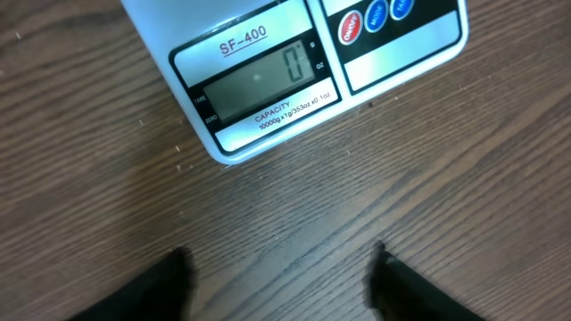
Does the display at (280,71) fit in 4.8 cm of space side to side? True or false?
True

